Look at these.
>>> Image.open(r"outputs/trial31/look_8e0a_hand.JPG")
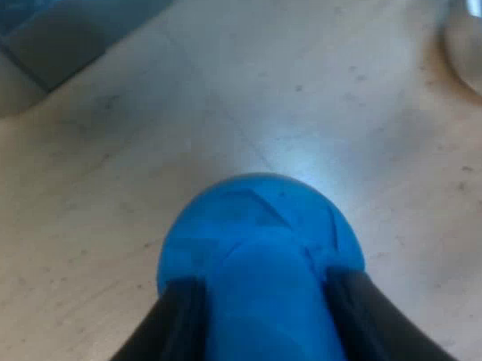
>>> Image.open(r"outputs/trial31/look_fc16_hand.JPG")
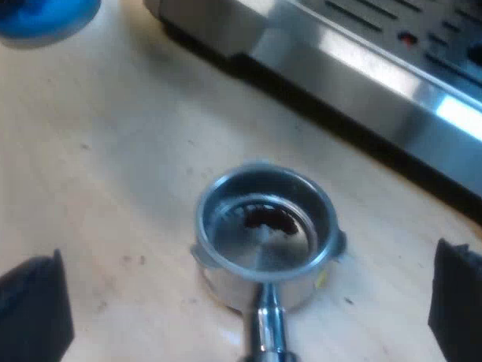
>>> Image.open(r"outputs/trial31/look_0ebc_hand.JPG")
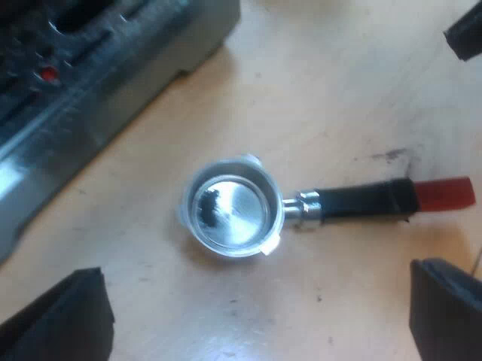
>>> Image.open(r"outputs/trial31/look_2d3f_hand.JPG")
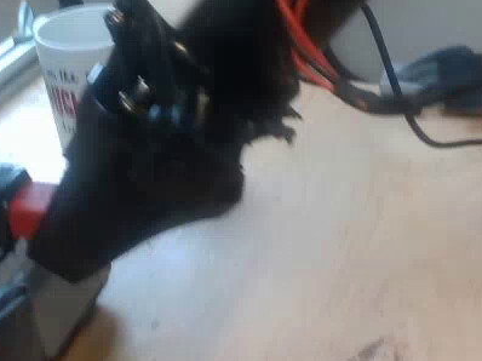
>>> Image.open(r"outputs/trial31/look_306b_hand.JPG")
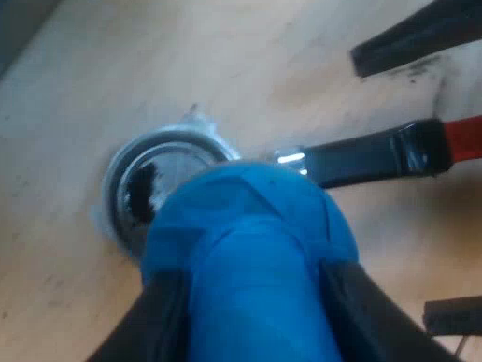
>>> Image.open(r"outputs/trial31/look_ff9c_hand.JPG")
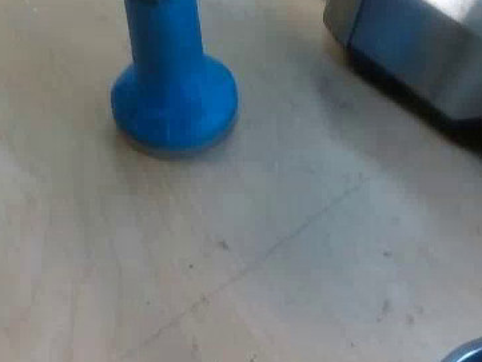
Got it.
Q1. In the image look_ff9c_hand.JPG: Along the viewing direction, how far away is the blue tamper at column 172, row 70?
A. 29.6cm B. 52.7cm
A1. A

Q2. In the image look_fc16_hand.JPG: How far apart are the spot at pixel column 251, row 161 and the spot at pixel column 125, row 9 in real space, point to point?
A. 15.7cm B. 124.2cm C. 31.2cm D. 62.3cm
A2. A

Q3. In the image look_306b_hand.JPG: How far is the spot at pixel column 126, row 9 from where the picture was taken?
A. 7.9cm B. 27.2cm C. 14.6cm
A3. B

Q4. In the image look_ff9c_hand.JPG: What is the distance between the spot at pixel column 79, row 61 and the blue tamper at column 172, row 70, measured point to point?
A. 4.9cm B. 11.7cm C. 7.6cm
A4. C

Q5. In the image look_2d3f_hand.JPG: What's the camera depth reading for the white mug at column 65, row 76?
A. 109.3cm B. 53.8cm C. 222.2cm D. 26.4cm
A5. B

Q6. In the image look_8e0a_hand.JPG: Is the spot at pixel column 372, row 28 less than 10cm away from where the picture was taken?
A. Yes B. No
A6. B

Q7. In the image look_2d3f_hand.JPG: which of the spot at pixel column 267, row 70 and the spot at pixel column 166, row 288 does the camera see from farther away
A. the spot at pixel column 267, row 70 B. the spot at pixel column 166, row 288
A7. B

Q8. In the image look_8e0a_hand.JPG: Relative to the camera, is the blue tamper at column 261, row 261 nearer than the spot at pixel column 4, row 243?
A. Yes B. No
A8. A

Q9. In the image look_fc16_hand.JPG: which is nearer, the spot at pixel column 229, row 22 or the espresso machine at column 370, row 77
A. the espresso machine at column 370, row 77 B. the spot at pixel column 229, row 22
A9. A

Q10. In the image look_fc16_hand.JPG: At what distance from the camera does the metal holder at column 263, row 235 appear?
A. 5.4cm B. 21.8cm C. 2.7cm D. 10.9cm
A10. B

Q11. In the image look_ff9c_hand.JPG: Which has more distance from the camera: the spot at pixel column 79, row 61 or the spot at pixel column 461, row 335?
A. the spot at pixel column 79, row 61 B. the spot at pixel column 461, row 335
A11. A

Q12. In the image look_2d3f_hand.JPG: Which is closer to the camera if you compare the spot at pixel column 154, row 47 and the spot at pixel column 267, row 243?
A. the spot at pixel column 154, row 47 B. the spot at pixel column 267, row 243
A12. A

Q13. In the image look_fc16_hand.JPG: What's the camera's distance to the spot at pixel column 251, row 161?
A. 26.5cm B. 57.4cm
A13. A

